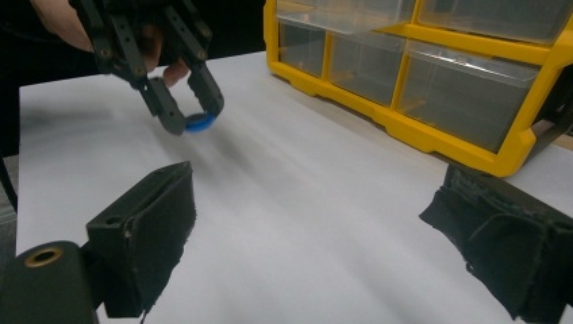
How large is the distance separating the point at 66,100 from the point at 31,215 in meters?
0.248

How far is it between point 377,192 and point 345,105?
19.3 centimetres

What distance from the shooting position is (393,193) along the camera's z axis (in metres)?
0.260

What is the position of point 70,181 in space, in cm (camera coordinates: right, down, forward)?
(-19.4, 1.8, 26.4)

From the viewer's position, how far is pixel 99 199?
24.5 centimetres

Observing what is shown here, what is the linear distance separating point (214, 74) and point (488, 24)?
405 mm

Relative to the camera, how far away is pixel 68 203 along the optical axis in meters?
0.241

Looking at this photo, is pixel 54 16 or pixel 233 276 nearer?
pixel 233 276

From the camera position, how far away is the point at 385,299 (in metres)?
0.177

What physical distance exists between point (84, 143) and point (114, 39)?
0.168m

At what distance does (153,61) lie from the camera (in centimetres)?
26.8

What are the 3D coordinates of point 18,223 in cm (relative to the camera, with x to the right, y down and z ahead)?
(-20.3, 4.7, 22.1)

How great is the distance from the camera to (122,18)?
0.202 m

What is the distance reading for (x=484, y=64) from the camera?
0.816ft

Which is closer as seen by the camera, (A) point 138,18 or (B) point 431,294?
(B) point 431,294

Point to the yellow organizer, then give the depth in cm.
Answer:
[434, 135], 30.1 cm

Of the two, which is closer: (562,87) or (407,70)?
(562,87)

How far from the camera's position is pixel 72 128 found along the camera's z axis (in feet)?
1.127
